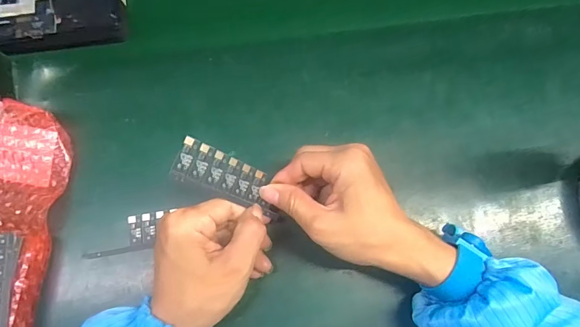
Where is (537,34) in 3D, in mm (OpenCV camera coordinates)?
(245, -128, 365)

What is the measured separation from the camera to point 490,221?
12.45 inches

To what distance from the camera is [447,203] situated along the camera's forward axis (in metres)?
0.323

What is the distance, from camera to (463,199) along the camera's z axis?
325mm

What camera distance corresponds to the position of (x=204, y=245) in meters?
0.248

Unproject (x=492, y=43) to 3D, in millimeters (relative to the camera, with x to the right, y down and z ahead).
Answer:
(201, -119, 364)

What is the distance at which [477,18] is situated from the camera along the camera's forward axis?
37.5 centimetres

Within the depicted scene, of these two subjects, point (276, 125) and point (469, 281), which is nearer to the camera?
point (469, 281)

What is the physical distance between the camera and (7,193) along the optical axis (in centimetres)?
31.8

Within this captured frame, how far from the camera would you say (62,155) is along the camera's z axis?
0.325 m

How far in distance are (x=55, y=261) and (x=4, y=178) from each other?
9.0 cm

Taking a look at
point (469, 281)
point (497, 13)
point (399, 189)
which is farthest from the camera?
point (497, 13)

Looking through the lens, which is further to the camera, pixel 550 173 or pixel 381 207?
pixel 550 173

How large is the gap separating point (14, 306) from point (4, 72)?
0.203 metres

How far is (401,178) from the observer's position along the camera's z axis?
33.0cm

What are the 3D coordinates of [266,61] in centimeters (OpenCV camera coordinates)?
(-2.3, -9.8, 35.6)

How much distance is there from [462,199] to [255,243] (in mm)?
192

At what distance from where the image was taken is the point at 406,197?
327 mm

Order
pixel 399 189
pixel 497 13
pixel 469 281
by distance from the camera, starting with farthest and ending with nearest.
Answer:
pixel 497 13 > pixel 399 189 > pixel 469 281

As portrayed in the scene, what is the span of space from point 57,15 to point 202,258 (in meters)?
0.280

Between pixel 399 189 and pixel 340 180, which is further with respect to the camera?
pixel 399 189

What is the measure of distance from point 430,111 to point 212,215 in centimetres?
22.3

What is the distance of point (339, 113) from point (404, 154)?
2.78 inches
